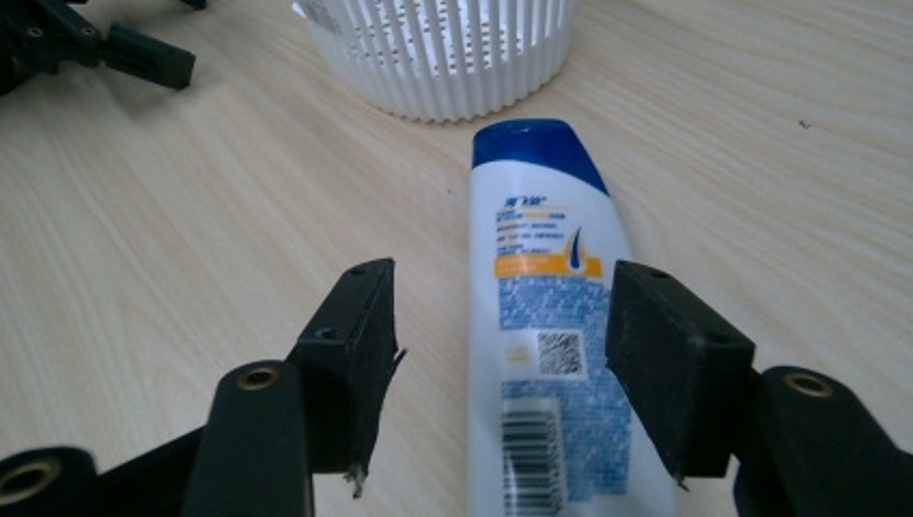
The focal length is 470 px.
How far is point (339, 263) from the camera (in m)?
0.205
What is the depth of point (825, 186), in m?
0.193
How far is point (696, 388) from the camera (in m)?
0.069
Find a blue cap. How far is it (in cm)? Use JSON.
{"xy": [535, 141], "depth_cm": 17.9}
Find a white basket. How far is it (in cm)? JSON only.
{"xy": [442, 59], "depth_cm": 19.8}
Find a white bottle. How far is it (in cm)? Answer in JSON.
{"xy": [563, 455], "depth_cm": 12.3}
